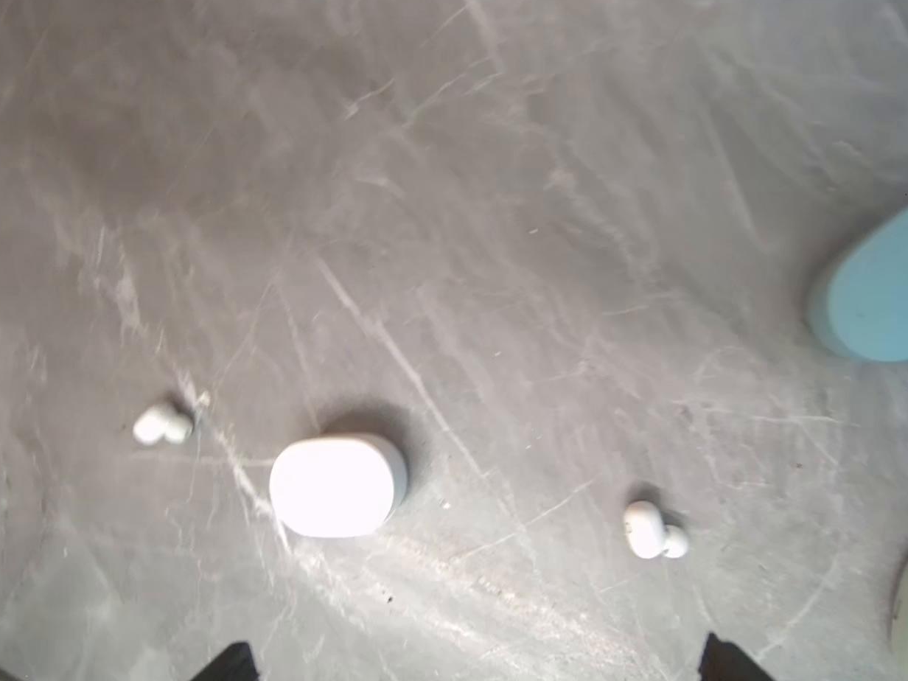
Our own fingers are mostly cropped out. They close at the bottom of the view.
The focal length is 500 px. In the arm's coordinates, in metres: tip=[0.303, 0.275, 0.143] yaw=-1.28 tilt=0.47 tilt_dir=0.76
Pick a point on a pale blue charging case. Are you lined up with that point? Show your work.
Pale blue charging case: pixel (906, 289)
Where the gripper would land: (549, 495)
Error right in the picture ≈ 0.122 m
Error up in the picture ≈ 0.079 m
Picture right, in the arm's axes = (cos(yaw), sin(yaw)) = (cos(-1.28), sin(-1.28)) = (0.287, -0.958)
Picture up, in the arm's axes = (-sin(yaw), cos(yaw)) = (0.958, 0.287)
Move = error right * picture right + error up * picture up = 0.122 * (0.287, -0.958) + 0.079 * (0.958, 0.287) = (0.111, -0.094) m
Target = tip + move = (0.303, 0.275) + (0.111, -0.094) = (0.414, 0.181) m
Distance to move = sqrt(0.111^2 + (-0.094)^2) = 0.145 m
Lined up (within 0.02 m)? 0.145 >= 0.02, so no
